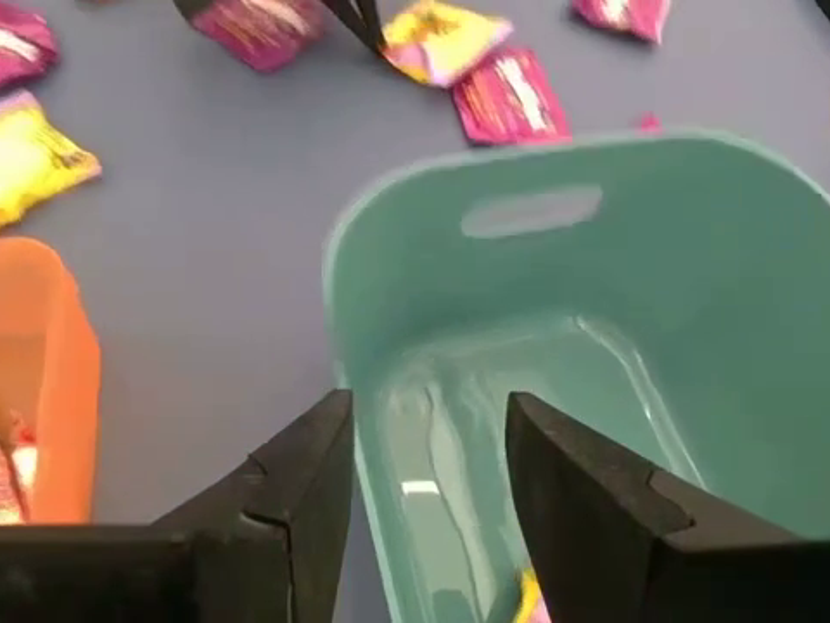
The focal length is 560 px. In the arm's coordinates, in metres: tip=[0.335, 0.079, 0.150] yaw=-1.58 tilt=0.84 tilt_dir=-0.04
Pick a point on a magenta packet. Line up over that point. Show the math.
Magenta packet: pixel (507, 102)
Where the gripper would land: (395, 518)
Error right in the picture ≈ 0.073 m
Error up in the picture ≈ 0.256 m
Picture right, in the arm's axes = (cos(yaw), sin(yaw)) = (cos(-1.58), sin(-1.58)) = (-0.009, -1.000)
Picture up, in the arm's axes = (-sin(yaw), cos(yaw)) = (1.000, -0.009)
Move = error right × picture right + error up × picture up = 0.073 × (-0.009, -1.000) + 0.256 × (1.000, -0.009) = (0.255, -0.075) m
Goal = tip + move = (0.335, 0.079) + (0.255, -0.075) = (0.590, 0.004) m
Length of the move = √(0.255² + (-0.075)²) = 0.266 m
Lined up before the move (within 0.02 m)? 0.266 ≥ 0.02, so no
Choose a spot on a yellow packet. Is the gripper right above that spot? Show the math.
Yellow packet: pixel (0, 163)
Where the gripper would land: (395, 518)
Error right in the picture ≈ -0.209 m
Error up in the picture ≈ 0.168 m
Picture right, in the arm's axes = (cos(yaw), sin(yaw)) = (cos(-1.58), sin(-1.58)) = (-0.009, -1.000)
Picture up, in the arm's axes = (-sin(yaw), cos(yaw)) = (1.000, -0.009)
Move = error right × picture right + error up × picture up = -0.209 × (-0.009, -1.000) + 0.168 × (1.000, -0.009) = (0.170, 0.207) m
Goal = tip + move = (0.335, 0.079) + (0.170, 0.207) = (0.505, 0.286) m
Length of the move = √(0.170² + 0.207²) = 0.268 m
Lined up (within 0.02 m)? 0.268 ≥ 0.02, so no
